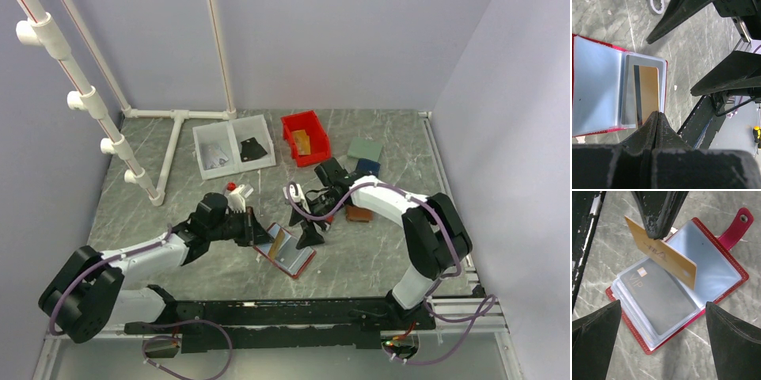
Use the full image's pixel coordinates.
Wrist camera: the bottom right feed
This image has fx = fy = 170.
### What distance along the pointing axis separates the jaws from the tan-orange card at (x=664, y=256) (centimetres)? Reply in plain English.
Along where the gripper points, the separation between its tips and the tan-orange card at (x=664, y=256) is 4 centimetres.

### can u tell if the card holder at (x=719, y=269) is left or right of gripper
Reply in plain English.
With the gripper as reference, the card holder at (x=719, y=269) sits to the right.

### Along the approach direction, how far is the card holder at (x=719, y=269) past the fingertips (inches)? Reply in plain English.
The axial distance from the jaws to the card holder at (x=719, y=269) is 2 inches.

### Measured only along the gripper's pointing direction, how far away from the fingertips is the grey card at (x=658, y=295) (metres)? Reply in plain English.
The forward distance from the fingertips along the approach axis to the grey card at (x=658, y=295) is 0.04 metres.

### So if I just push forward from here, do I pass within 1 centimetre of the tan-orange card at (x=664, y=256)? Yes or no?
No.

